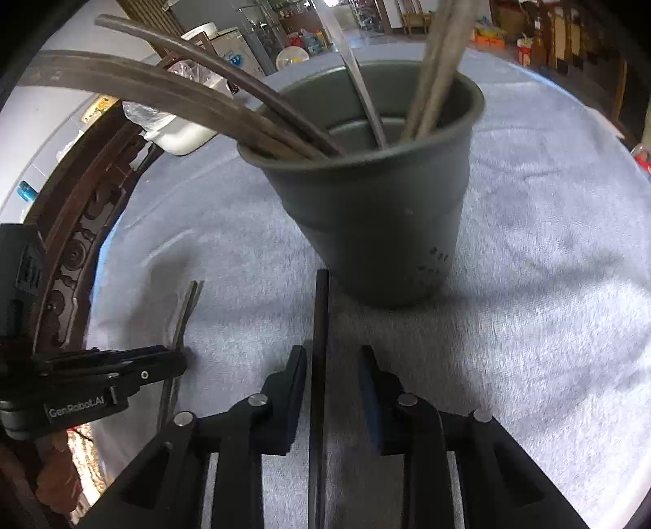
Measure the straight-line distance from the point at x=391, y=394 to the dark utensil holder cup at x=378, y=195.
=> 6.8 cm.
what depth is the dark chopstick at x=320, y=325 at
=> 13.9 cm.
Between the dark chopstick at x=320, y=325 and the point at x=332, y=292, what's the distance?
=> 2.1 cm.
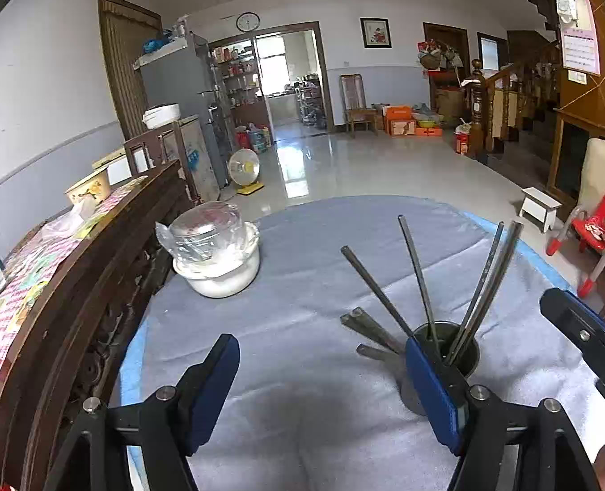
Measure the straight-line distance from the point at x=452, y=165 to the point at x=254, y=366.
=> 301.3 cm.
what depth is the point at x=330, y=338 at
=> 40.2 cm.
Between the table at x=303, y=442 and the dark round holder at x=468, y=355, what's the distance?
=> 22.2 cm.
